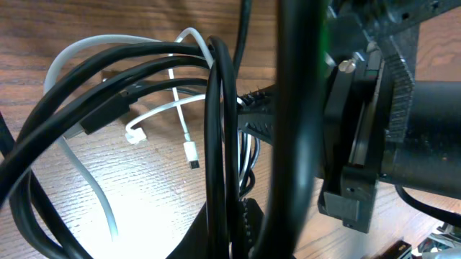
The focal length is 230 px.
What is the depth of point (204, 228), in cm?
6.8
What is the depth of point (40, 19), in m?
0.165
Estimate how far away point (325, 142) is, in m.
0.112
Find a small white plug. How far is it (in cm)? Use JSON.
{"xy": [137, 136], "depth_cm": 20.9}
